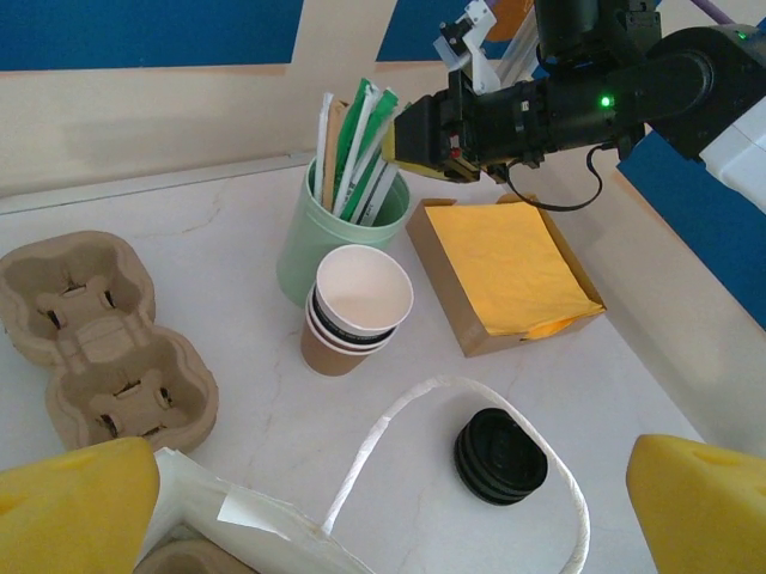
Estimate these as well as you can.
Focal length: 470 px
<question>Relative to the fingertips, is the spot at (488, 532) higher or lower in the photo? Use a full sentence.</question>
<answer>The spot at (488, 532) is lower in the photo.</answer>
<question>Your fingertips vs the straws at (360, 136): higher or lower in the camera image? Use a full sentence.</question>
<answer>In the camera image, the fingertips appear lower than the straws at (360, 136).</answer>
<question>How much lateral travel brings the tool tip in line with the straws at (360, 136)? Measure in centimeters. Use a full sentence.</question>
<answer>The lateral offset of the straws at (360, 136) from the gripper fingertips is 2.6 cm to the left.</answer>
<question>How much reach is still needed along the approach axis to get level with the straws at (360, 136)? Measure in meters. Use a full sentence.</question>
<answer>To be level with the straws at (360, 136), the gripper must still advance 0.386 m.</answer>
